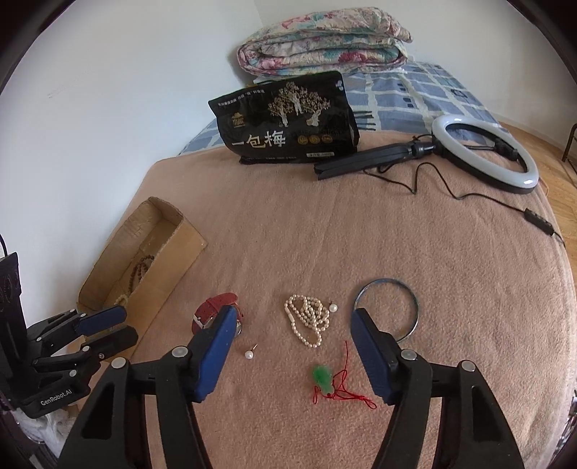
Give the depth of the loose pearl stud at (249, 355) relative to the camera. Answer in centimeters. Around 21.1 cm.
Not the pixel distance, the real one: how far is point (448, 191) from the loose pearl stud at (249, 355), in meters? Best guess: 0.337 m.
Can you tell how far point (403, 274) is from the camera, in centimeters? 21.7 cm or so.
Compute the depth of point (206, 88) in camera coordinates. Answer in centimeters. Approximately 66.1 cm.
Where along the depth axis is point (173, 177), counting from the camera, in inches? The depth is 19.0 in.
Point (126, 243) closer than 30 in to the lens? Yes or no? yes
